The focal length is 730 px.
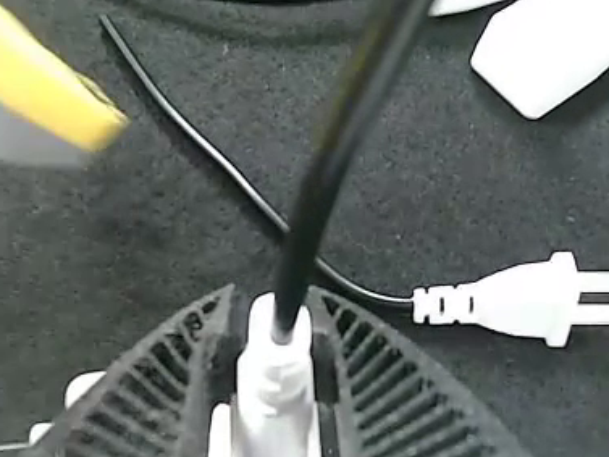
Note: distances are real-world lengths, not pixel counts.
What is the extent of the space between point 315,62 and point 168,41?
0.045 m

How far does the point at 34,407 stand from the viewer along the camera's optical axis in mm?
165

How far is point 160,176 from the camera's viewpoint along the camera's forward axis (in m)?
0.198

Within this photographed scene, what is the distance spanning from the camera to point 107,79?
212 mm

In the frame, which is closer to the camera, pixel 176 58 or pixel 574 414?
pixel 574 414

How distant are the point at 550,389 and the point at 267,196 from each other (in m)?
0.088

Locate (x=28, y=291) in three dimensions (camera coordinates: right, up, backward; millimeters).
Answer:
(-66, -15, -178)

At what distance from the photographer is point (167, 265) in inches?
7.28

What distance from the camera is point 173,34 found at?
0.223 metres

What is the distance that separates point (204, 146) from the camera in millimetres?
199

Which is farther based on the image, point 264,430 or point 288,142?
point 288,142

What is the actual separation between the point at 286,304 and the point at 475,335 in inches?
3.45

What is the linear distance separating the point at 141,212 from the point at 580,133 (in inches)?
5.23

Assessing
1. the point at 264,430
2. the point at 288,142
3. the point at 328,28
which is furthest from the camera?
the point at 328,28

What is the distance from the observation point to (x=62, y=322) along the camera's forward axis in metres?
0.175

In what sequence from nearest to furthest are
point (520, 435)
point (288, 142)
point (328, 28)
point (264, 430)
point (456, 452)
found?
point (456, 452) → point (264, 430) → point (520, 435) → point (288, 142) → point (328, 28)

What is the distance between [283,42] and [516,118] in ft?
0.247

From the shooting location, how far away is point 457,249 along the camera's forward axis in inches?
7.73

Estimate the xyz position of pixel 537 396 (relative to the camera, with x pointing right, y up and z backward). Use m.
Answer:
(0.057, -0.041, -0.178)

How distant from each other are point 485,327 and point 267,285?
2.22 inches

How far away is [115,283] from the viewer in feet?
0.595

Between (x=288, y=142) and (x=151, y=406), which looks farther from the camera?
(x=288, y=142)

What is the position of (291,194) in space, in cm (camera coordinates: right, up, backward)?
(-0.4, 0.9, -19.9)
